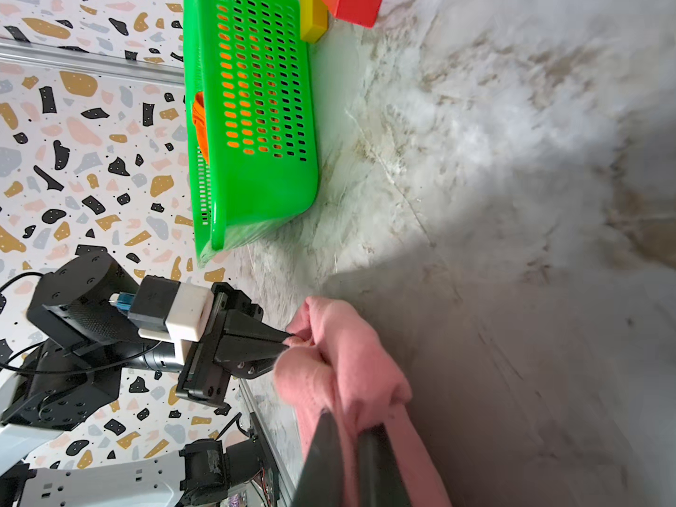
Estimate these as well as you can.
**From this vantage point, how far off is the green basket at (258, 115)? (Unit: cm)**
Estimated at 25.2 centimetres.

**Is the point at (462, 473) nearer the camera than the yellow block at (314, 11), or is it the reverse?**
The point at (462, 473) is in front.

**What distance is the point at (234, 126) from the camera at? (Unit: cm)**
About 23.8 centimetres.

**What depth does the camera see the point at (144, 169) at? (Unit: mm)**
Approximately 798 millimetres.

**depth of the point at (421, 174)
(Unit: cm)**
17.2 centimetres.

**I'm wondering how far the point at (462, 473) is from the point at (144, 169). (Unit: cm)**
Around 88.6 centimetres.

